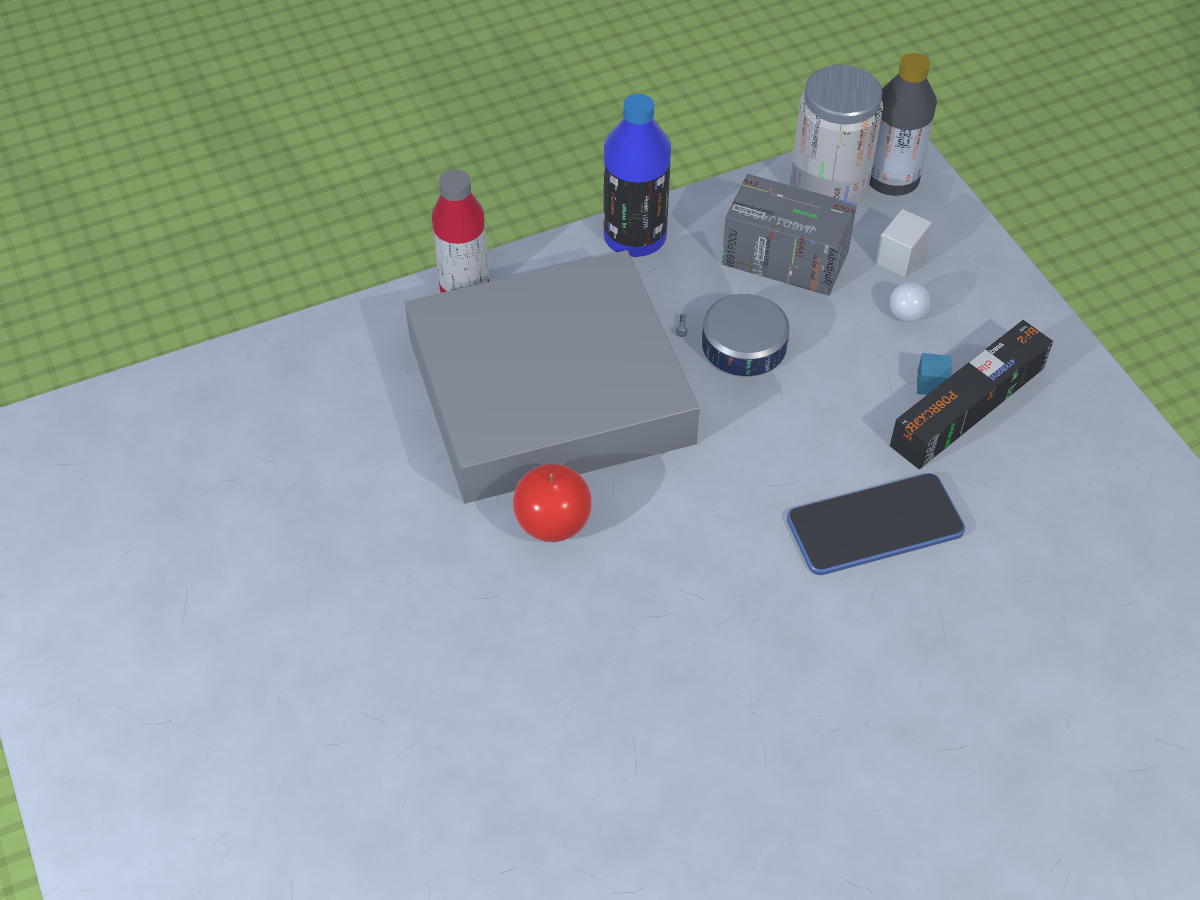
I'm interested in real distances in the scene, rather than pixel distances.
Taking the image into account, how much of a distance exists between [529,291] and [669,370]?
0.550ft

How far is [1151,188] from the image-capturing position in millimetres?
2729

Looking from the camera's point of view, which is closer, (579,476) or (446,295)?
(579,476)

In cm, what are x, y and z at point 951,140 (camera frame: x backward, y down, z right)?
(-279.9, -53.0, 60.1)

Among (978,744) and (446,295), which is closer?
(978,744)

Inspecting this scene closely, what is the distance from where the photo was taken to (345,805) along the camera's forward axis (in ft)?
4.380

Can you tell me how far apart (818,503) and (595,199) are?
51.38 inches

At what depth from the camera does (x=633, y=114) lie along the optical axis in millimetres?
1578

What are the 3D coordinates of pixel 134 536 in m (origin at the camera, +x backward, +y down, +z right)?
(-1.494, 0.079, -0.425)

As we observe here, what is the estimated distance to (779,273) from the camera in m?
1.677

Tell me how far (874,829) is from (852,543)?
273 mm

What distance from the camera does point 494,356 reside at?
1551mm

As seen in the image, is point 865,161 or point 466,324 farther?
point 865,161

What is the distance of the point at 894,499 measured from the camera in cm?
151.1

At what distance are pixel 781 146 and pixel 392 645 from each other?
1603 mm

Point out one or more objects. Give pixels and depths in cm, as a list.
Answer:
- box (970,394): 154.2 cm

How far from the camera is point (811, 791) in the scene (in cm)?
134.4

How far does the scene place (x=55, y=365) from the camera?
2490 millimetres
